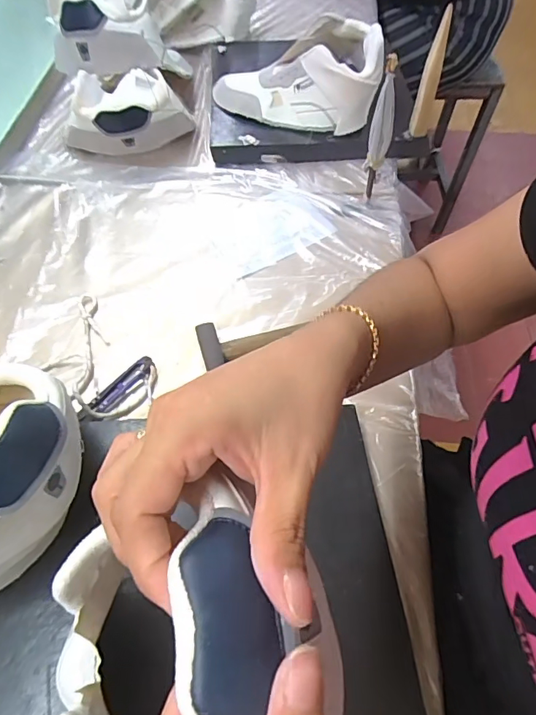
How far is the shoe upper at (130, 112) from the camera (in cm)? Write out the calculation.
Edge pixels: (65, 130), (195, 124)
True span ≈ 17.9 cm
Span in the image = √((195 − 65)² + (130 − 124)²) = 130 px
Focal length ≈ 470 px
Distance from the camera = focal length × true span ÷ span in the image = 470 × 17.9 ÷ 130 = 64.7 cm
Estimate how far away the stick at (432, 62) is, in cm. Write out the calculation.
Edge pixels: (449, 5), (422, 136)
True span ≈ 16.9 cm
Span in the image = √((449 − 422)² + (136 − 5)²) = 134 px
Distance from the camera = focal length × true span ÷ span in the image = 470 × 16.9 ÷ 134 = 59.3 cm
